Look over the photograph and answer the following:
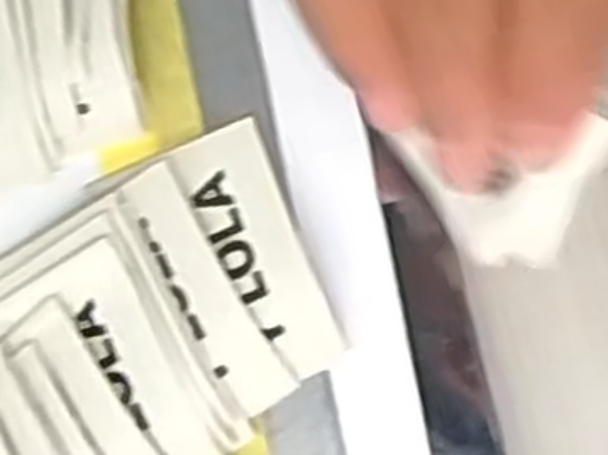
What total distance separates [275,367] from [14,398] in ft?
0.177

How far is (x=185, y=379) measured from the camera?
254mm

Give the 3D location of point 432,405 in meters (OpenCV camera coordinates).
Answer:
(0.027, 0.037, 0.263)

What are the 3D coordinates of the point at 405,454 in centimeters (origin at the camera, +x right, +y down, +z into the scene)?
(2.1, 4.7, 26.2)

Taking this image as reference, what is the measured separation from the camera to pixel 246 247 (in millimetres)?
260

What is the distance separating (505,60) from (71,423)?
115 mm

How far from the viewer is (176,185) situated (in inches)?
10.41

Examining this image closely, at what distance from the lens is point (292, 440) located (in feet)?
0.856

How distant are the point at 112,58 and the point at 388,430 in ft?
0.322

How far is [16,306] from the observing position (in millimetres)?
260

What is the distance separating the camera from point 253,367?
256mm

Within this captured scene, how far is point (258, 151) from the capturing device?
0.867 ft

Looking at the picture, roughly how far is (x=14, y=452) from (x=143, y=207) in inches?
2.25

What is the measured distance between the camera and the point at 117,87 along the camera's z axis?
26.4cm

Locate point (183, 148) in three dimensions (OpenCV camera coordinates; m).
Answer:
(-0.026, -0.017, 0.267)

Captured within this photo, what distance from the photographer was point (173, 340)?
0.836 feet

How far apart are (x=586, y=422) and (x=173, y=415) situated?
9.2 centimetres
